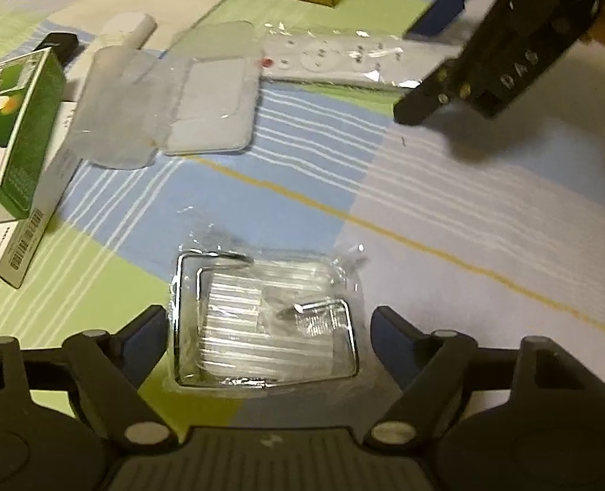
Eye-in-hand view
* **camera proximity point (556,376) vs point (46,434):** Point (46,434).
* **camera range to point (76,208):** 21.6 cm.
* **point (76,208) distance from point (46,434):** 19.3 cm.
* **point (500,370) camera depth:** 9.0 cm.
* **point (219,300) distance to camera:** 15.2 cm.
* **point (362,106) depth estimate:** 24.3 cm.
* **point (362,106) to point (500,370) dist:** 19.1 cm.
